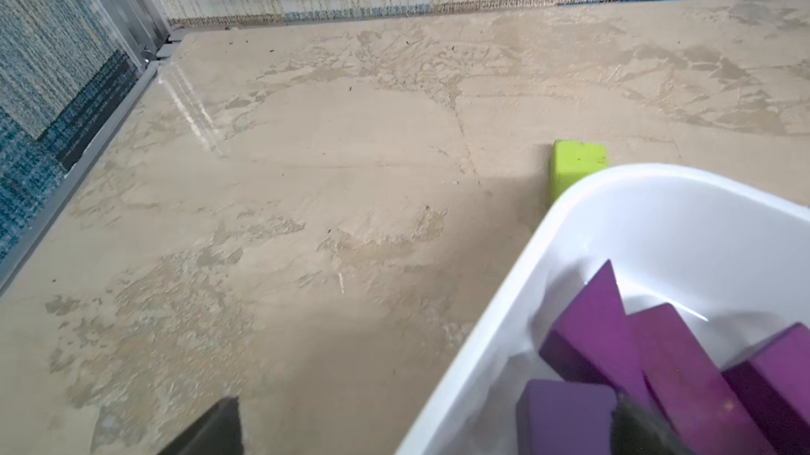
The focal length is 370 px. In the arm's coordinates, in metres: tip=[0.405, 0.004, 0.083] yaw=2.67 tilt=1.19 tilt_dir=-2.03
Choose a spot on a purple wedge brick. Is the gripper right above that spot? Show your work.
Purple wedge brick: pixel (588, 347)
Going straight down, the gripper lands at: (427, 413)
Offset right in the picture ≈ 0.057 m
Offset up in the picture ≈ 0.028 m
Picture right, in the arm's axes = (cos(yaw), sin(yaw)) = (cos(2.67), sin(2.67)) = (-0.891, 0.454)
Picture up, in the arm's axes = (-sin(yaw), cos(yaw)) = (-0.454, -0.891)
Move = offset right × picture right + offset up × picture up = 0.057 × (-0.891, 0.454) + 0.028 × (-0.454, -0.891) = (-0.063, 0.001) m
Target = tip + move = (0.405, 0.004) + (-0.063, 0.001) = (0.342, 0.005) m
Length of the move = √((-0.063)² + 0.001²) = 0.063 m
Lined up (within 0.02 m)? 0.063 ≥ 0.02, so no
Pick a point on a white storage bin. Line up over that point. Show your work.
White storage bin: pixel (756, 265)
Going straight down, the gripper lands at: (427, 413)
Offset right in the picture ≈ 0.123 m
Offset up in the picture ≈ 0.051 m
Picture right, in the arm's axes = (cos(yaw), sin(yaw)) = (cos(2.67), sin(2.67)) = (-0.891, 0.454)
Picture up, in the arm's axes = (-sin(yaw), cos(yaw)) = (-0.454, -0.891)
Move = offset right × picture right + offset up × picture up = 0.123 × (-0.891, 0.454) + 0.051 × (-0.454, -0.891) = (-0.133, 0.010) m
Target = tip + move = (0.405, 0.004) + (-0.133, 0.010) = (0.272, 0.014) m
Length of the move = √((-0.133)² + 0.010²) = 0.133 m
Lined up before moving (within 0.02 m)? 0.133 ≥ 0.02, so no
